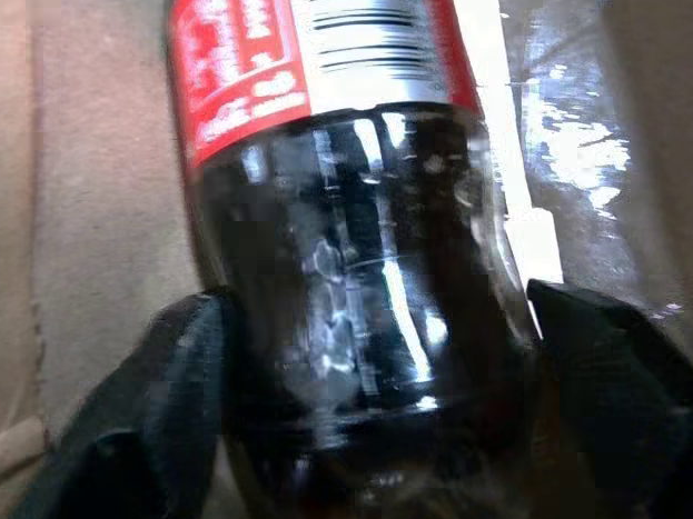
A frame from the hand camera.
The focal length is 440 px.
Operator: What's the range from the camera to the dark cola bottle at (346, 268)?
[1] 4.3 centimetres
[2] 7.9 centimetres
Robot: 2
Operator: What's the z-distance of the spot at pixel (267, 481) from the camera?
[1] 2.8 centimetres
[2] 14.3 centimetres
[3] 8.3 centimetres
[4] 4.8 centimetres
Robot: 3
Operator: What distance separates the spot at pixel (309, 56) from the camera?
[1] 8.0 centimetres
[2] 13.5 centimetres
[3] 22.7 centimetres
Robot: 1
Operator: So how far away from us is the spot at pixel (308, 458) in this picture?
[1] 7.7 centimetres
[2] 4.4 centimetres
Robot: 1
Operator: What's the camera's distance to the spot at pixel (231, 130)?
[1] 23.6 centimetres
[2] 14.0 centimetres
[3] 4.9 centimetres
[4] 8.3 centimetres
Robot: 4
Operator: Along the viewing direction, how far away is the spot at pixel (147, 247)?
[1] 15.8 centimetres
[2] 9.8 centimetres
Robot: 2
